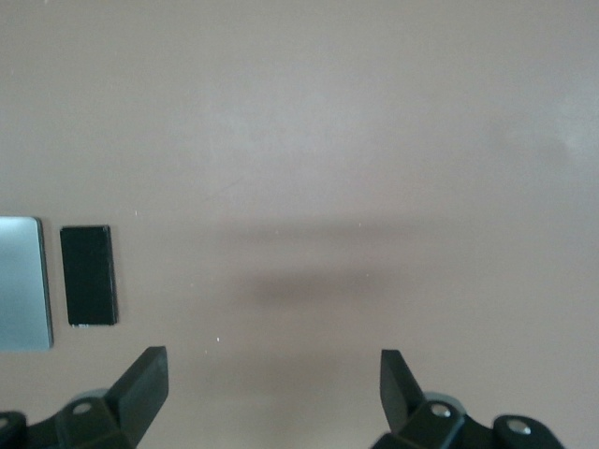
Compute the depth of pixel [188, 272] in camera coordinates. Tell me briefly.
It's 56.3 centimeters away.
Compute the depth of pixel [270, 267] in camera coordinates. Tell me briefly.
It's 56.4 centimeters away.
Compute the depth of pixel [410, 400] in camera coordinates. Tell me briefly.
It's 11.4 centimeters away.
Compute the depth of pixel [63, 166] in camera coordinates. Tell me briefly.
It's 53.8 centimeters away.
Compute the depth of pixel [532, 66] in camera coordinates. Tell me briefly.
It's 53.1 centimeters away.
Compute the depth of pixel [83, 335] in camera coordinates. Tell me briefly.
It's 57.4 centimeters away.
